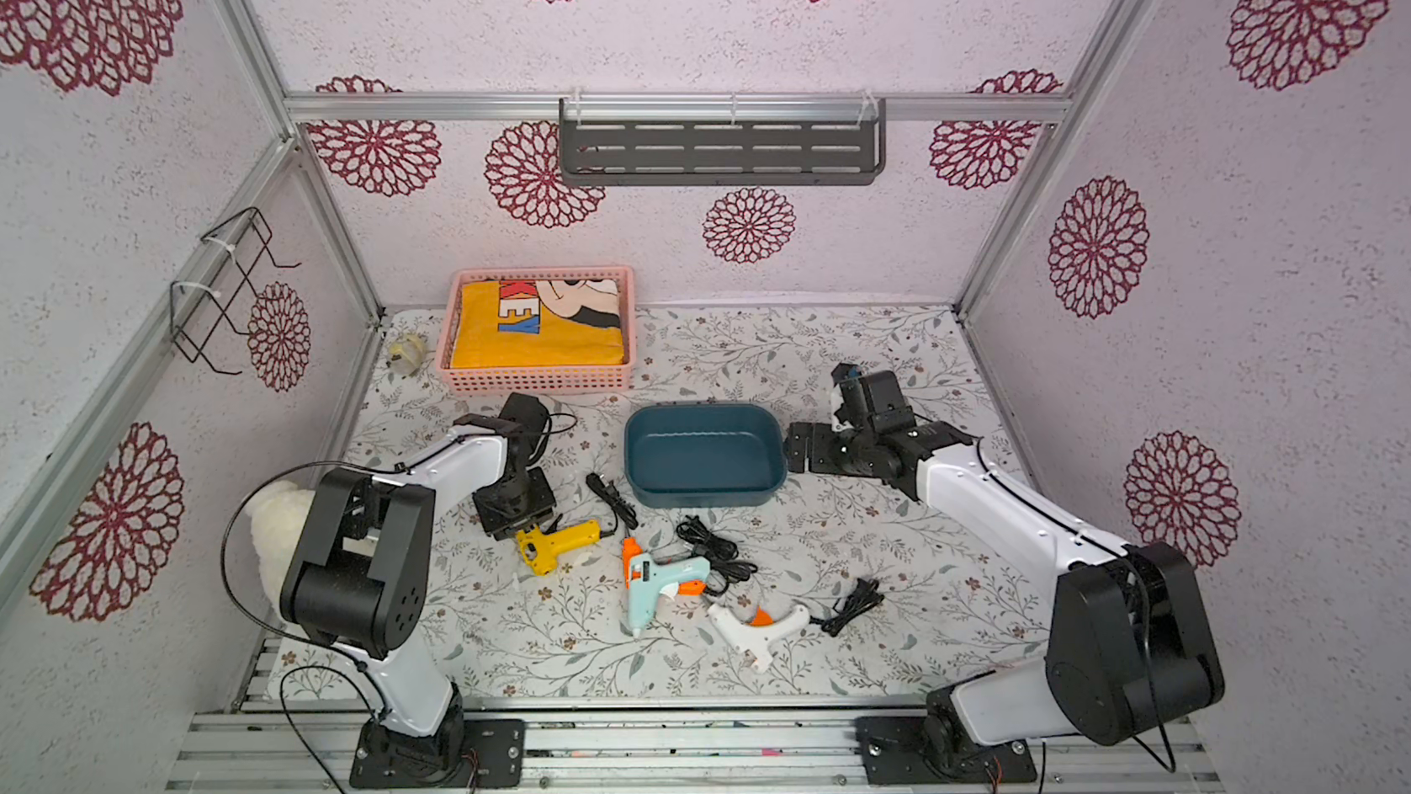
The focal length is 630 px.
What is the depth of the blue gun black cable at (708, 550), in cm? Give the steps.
Opposite edges: (681, 519), (734, 582)
Physical size ≈ 11.6 cm
Size in pixels = sqrt((734 - 681)^2 + (582 - 519)^2) = 82 px
Depth = focal length * physical size / size in pixels = 630 * 11.6 / 82 = 89.1 cm
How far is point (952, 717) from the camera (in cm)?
66.2
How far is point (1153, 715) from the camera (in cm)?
43.9
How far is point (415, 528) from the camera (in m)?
0.488
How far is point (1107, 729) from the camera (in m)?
0.441
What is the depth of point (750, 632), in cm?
83.7
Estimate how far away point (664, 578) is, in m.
0.852
